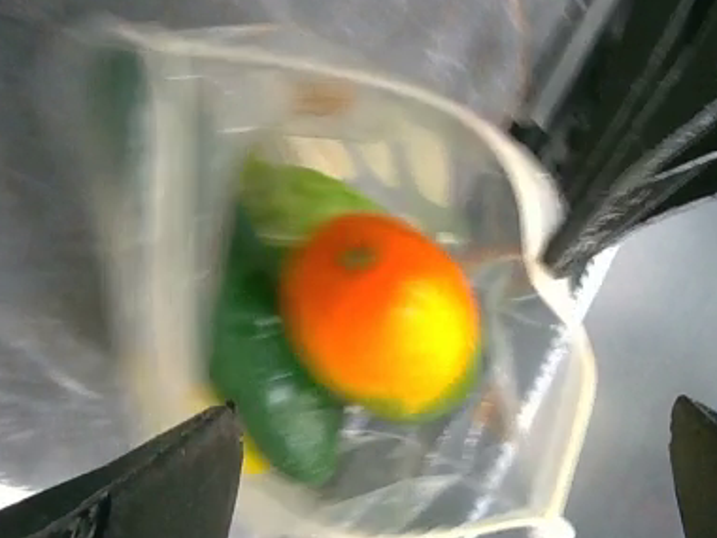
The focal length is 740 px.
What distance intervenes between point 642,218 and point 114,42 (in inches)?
10.47

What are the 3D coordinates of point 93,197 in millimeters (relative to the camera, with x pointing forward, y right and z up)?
(367, -122, 32)

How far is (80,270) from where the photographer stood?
365 mm

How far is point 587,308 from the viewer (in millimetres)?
565

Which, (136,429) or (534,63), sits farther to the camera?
(534,63)

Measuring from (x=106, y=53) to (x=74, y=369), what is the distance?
0.147 metres

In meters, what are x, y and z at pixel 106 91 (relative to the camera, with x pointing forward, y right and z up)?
(0.368, -0.115, 0.081)

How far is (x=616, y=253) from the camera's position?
580mm

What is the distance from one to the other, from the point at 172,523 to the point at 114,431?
28.2 cm

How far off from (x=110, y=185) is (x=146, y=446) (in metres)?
0.273

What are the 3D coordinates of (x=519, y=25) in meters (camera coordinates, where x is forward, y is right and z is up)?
(0.507, 0.111, 0.166)

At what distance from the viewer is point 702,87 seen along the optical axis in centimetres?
16.5

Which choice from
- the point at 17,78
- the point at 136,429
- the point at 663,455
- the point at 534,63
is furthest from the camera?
the point at 663,455

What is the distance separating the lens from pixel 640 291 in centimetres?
60.1

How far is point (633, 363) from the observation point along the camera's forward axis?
1.979ft

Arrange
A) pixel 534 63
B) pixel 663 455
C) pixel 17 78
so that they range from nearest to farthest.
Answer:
pixel 17 78, pixel 534 63, pixel 663 455

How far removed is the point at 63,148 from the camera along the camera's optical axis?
359 mm

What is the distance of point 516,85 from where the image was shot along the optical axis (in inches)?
20.04

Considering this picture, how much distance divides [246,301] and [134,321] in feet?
0.457

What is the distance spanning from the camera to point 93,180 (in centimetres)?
36.6

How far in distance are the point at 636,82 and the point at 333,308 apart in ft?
0.371
